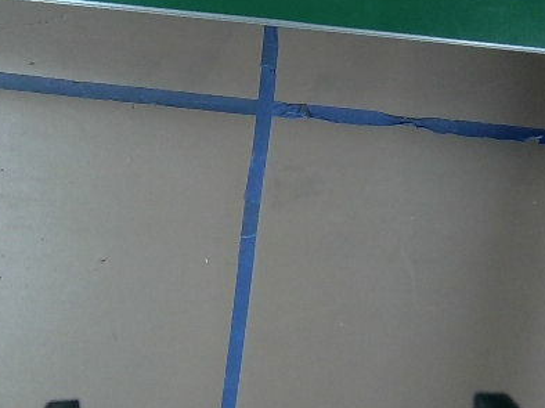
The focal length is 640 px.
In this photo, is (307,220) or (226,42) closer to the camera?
(226,42)

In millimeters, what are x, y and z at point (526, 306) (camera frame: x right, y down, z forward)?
(174, 70, 459)

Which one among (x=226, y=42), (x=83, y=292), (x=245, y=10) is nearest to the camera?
(x=245, y=10)

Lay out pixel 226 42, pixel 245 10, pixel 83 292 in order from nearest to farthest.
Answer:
pixel 245 10, pixel 226 42, pixel 83 292

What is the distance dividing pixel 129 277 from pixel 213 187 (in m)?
0.08

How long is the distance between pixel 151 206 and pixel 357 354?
17.5 centimetres

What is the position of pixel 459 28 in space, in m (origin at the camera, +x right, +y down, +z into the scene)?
(0.097, -0.091, 0.338)

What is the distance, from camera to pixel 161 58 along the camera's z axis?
0.39m

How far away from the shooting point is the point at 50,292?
41.9 centimetres

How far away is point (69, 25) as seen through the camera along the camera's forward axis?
1.253ft

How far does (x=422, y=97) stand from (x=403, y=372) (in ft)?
0.62

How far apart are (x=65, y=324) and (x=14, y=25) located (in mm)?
196

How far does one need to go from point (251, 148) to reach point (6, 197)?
0.16 metres

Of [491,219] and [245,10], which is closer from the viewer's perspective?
[245,10]

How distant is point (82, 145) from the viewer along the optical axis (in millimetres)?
400

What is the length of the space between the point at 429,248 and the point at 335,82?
129mm

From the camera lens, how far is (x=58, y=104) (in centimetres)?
39.2

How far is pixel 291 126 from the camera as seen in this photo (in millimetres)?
412

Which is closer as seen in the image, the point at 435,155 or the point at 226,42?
the point at 226,42

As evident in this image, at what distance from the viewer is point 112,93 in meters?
0.39

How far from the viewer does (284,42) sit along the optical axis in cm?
39.9

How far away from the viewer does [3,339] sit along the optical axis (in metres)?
0.42

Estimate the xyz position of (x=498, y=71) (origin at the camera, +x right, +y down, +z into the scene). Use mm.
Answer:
(144, -85, 419)
